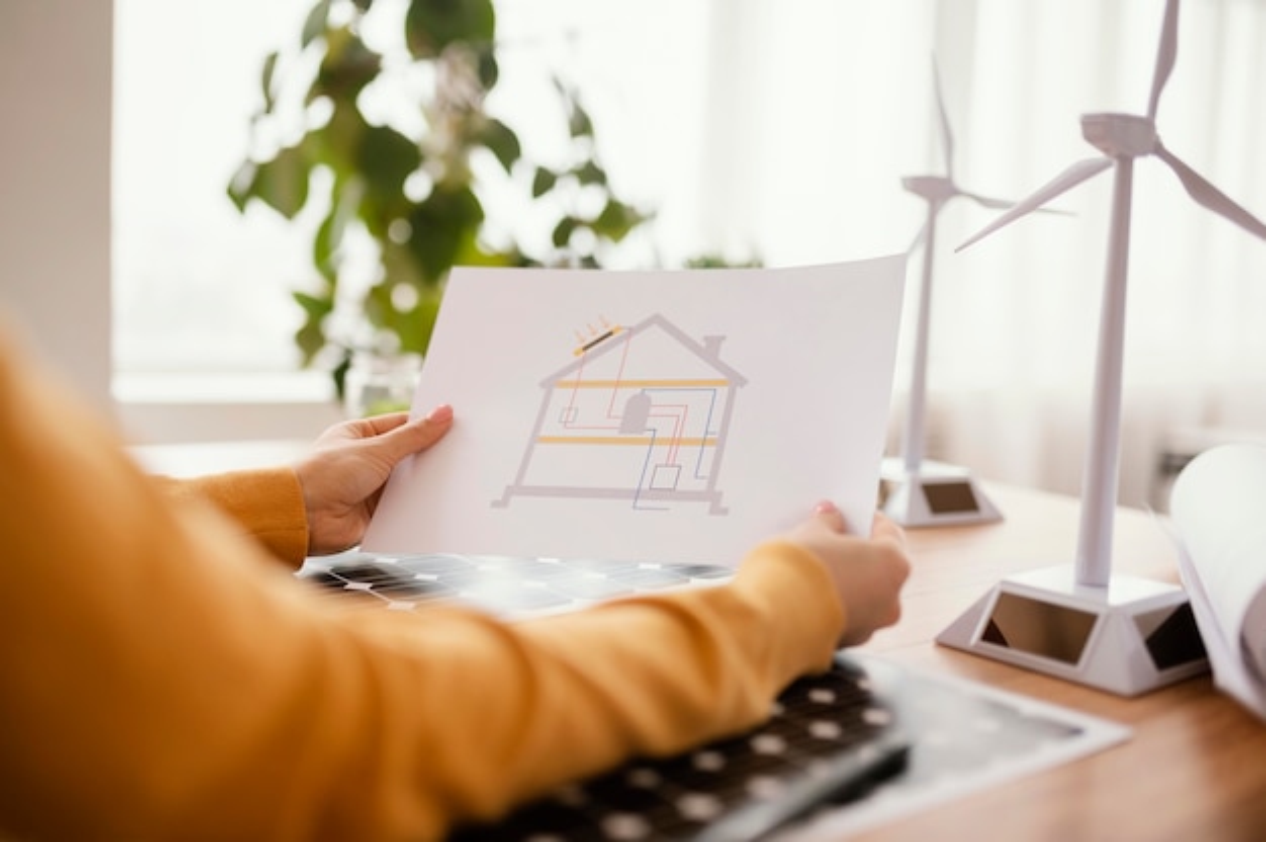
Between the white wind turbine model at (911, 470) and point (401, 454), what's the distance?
47.9 cm
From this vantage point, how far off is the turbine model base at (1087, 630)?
105.6 cm
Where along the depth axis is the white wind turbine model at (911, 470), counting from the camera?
152.4 cm
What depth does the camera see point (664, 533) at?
113.8 cm
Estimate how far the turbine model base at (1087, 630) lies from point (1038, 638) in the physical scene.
3.1 cm
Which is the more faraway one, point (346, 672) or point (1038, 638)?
Point (1038, 638)
